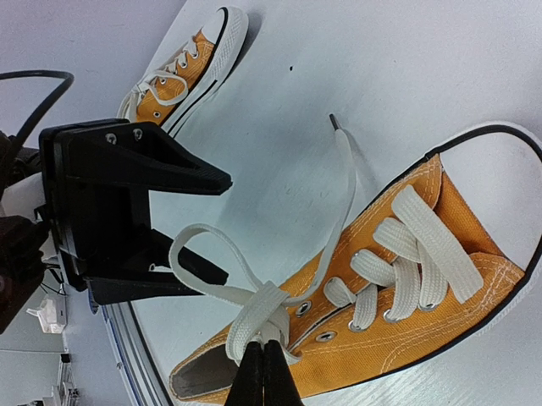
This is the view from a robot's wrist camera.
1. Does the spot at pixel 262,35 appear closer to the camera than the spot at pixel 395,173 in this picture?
no
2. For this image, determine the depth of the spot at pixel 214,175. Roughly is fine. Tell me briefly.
Close to 13 cm.
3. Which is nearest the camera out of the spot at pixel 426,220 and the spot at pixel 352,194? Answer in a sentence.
It's the spot at pixel 426,220.
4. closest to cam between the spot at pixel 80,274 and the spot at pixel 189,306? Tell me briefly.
The spot at pixel 80,274, by the look of it.
